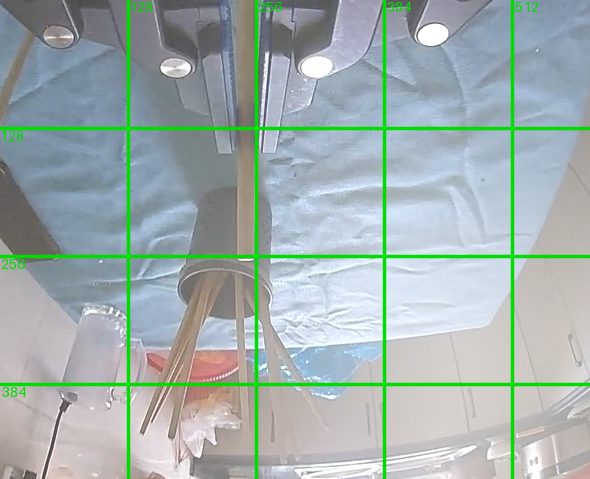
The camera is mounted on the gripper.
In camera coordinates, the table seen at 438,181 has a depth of 35.5 centimeters.
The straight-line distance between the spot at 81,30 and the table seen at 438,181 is 35.2 centimeters.
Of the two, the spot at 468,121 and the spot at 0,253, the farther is the spot at 0,253.
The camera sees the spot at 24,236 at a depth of 38.7 centimeters.
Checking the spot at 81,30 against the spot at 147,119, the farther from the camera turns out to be the spot at 147,119.
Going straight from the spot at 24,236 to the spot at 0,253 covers 23.1 centimeters.
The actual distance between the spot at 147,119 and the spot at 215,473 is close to 162.2 centimeters.
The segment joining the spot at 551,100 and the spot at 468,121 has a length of 9.5 centimeters.
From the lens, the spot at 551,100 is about 27.7 centimeters away.
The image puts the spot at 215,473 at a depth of 142.3 centimeters.
